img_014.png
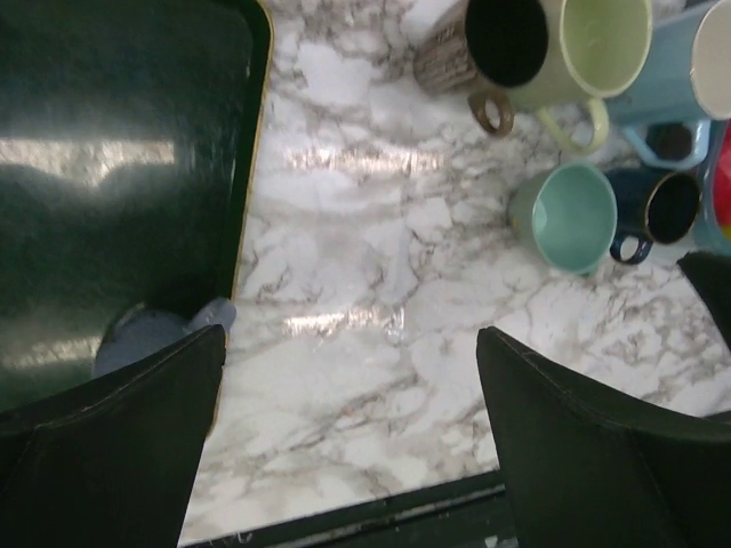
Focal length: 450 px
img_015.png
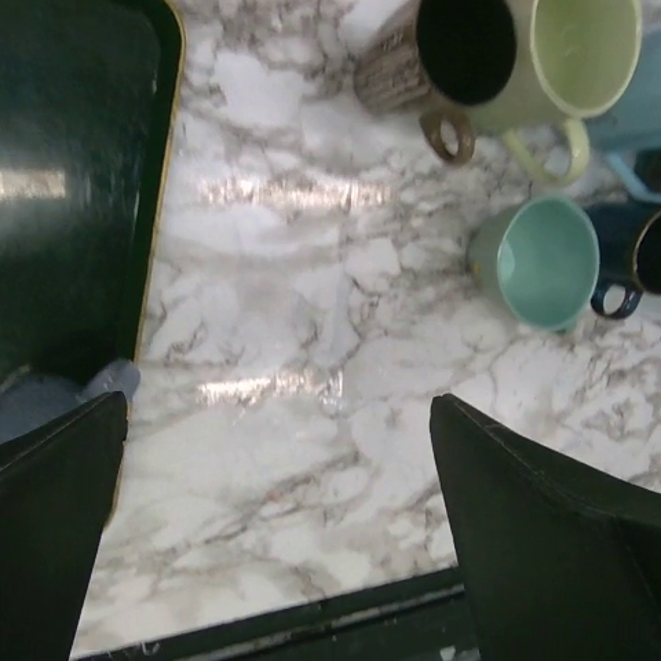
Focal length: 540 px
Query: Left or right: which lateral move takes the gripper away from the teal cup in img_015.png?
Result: Left.
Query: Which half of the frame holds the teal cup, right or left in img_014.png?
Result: Right.
